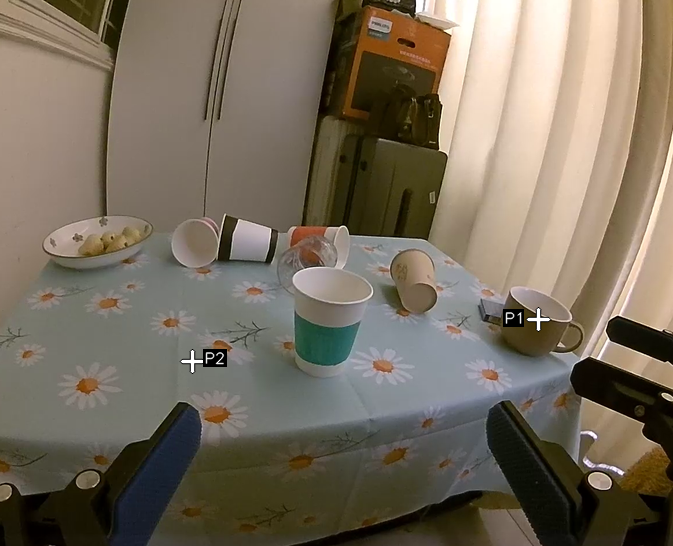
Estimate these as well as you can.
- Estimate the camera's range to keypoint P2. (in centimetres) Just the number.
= 32.7
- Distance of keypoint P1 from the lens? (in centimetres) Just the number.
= 39.9
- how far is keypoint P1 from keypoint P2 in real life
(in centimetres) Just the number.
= 40.7
